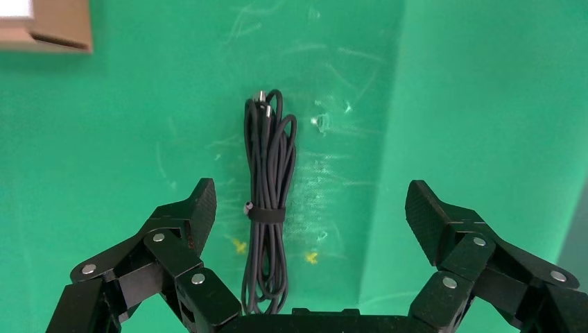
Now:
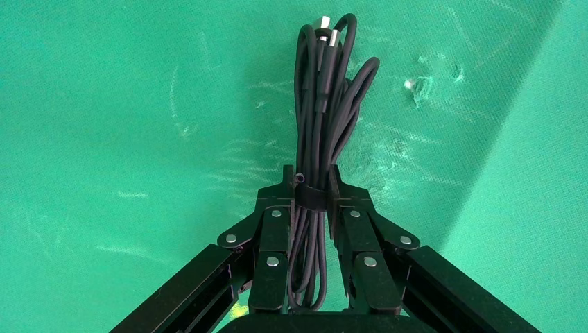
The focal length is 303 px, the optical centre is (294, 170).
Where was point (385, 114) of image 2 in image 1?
[303, 145]
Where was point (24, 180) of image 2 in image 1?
[74, 239]
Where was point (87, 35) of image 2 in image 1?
[97, 135]
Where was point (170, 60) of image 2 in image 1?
[153, 139]
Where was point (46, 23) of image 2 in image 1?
[71, 134]
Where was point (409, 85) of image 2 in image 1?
[314, 122]
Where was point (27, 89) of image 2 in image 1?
[66, 178]
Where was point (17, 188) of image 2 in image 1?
[70, 245]
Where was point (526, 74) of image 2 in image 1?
[393, 97]
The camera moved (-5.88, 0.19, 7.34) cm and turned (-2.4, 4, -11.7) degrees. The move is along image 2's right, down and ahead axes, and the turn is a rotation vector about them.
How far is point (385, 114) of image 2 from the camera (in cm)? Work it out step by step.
In image 1: (303, 145)
Lens distortion: small
Without the rotation = (303, 145) rotated by (2.4, -4, 11.7) degrees = (288, 132)
Shift in x = 288 - 385 = -97 px
Pixels from centre = 288 - 294 = -6 px
Depth = (focal length * move right - pixels from centre * move ahead) / shift = (303 * (-5.88) - (-6) * 7.34) / (-97) = (-1781.64 - (-44.04)) / (-97) = -1737.6 / (-97) = 17.9 cm
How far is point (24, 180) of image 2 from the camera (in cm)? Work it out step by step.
In image 1: (74, 239)
Lens distortion: small
Without the rotation = (74, 239) rotated by (2.4, -4, 11.7) degrees = (33, 179)
Shift in x = 33 - 24 = 9 px, too small to triangulate
Estimated depth: about 19.7 cm
